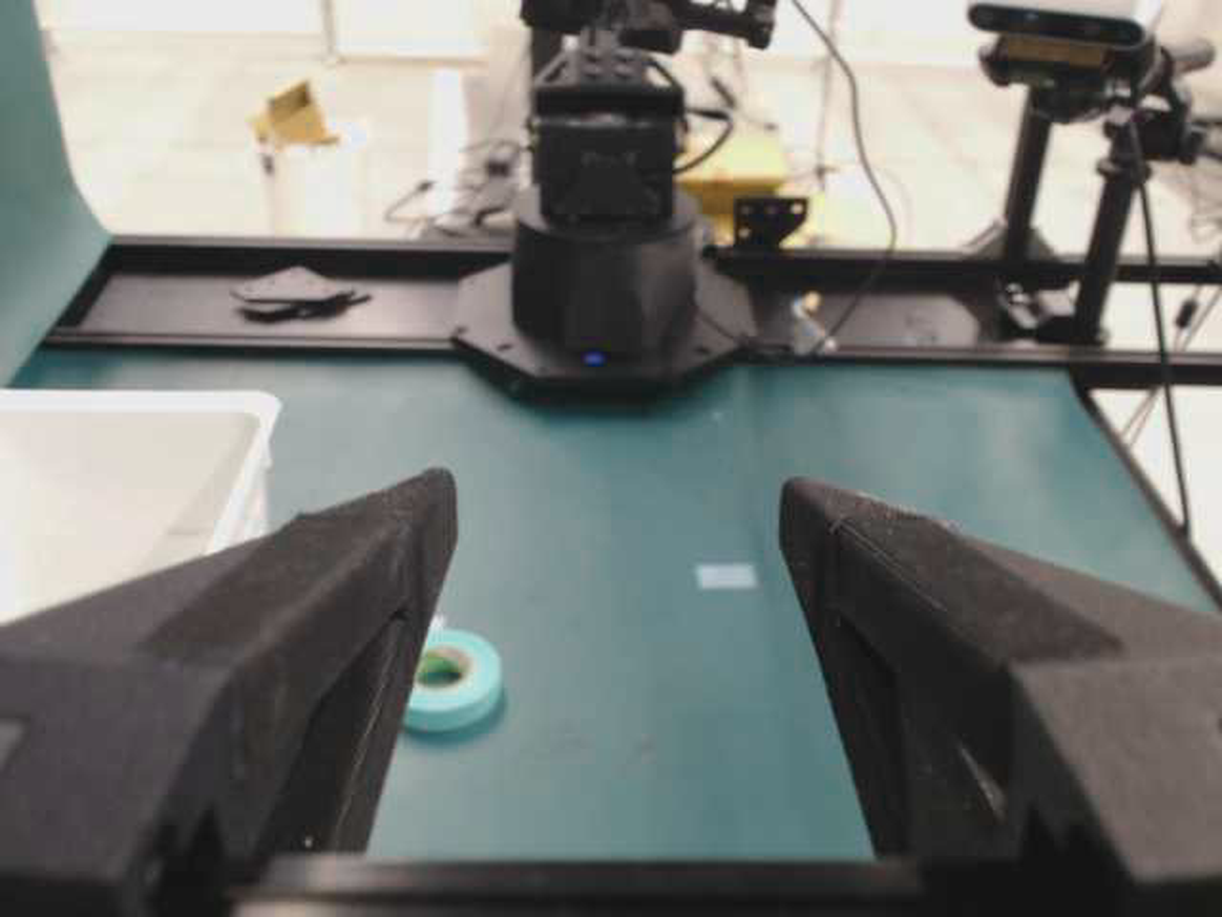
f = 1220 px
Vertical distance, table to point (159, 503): 75 mm
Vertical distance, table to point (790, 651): 0 mm
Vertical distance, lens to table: 385 mm
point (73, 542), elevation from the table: 54 mm
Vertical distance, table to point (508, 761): 0 mm
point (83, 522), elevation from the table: 64 mm
